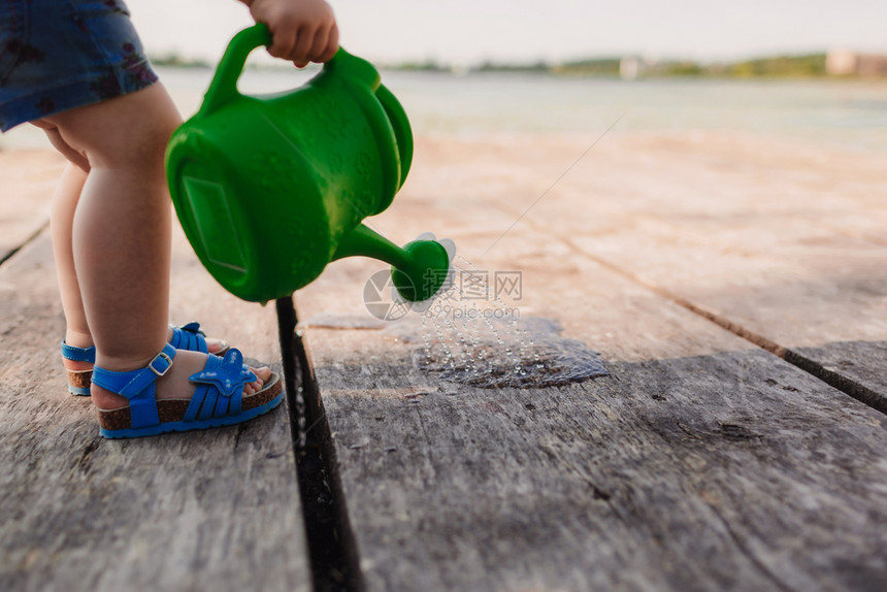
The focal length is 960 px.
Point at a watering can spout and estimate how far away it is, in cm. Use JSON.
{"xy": [404, 260], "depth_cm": 85.0}
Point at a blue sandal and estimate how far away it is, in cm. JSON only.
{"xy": [184, 412], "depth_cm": 79.6}
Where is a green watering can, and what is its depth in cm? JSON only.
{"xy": [296, 179], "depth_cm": 69.7}
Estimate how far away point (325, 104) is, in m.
0.741
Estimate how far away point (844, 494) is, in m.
0.694
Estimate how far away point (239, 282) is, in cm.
72.6
